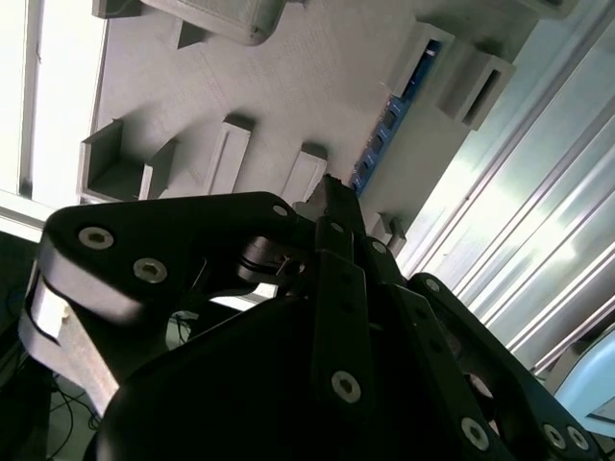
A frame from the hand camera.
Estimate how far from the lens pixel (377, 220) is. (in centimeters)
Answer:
25.6
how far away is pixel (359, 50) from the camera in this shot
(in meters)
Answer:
0.202
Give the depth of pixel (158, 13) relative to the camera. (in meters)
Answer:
0.192
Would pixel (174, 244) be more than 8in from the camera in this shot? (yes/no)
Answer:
no
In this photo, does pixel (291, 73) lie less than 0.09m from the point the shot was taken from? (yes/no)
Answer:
no
